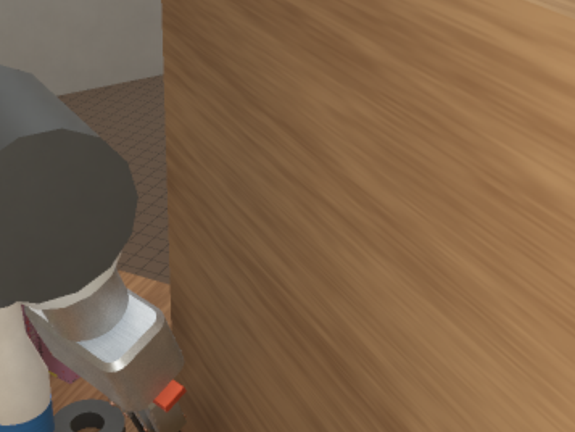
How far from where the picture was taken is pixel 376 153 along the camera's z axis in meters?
0.434

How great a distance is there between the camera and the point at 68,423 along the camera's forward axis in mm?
867

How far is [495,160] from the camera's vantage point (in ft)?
1.175

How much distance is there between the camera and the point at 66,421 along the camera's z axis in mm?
869

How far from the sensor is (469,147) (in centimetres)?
37.1

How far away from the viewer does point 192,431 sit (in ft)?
2.584

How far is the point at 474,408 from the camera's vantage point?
40.5cm

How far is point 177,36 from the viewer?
634 mm

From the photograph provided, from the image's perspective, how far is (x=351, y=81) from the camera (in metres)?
0.440
